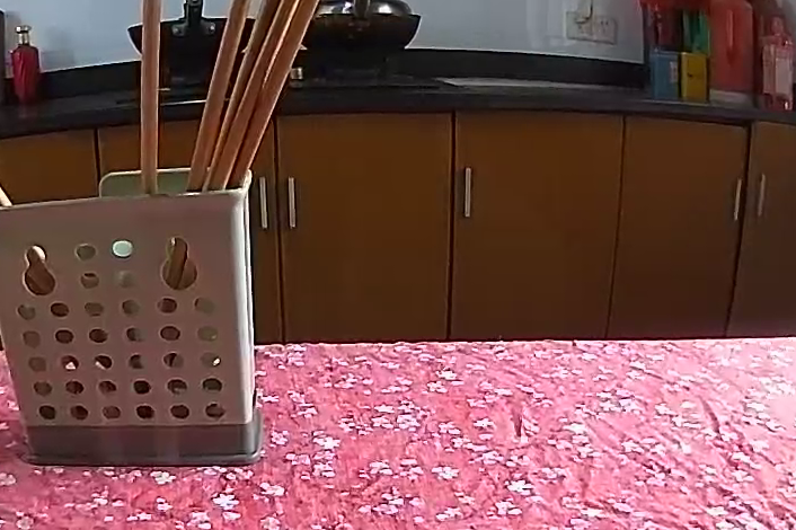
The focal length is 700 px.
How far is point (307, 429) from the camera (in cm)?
39.5
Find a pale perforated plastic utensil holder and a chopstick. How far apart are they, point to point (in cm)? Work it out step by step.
Pale perforated plastic utensil holder: pixel (131, 367), depth ≈ 34.0 cm
Chopstick: pixel (231, 26), depth ≈ 25.8 cm
Gap across the image ≈ 15.0 cm
Depth gap = 34.0 − 25.8 = 8.2 cm
Distance = √(gap across the image² + depth gap²) = √(15.0² + 8.2²) = 17.1 cm
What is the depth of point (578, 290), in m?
1.58
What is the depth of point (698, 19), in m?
1.67
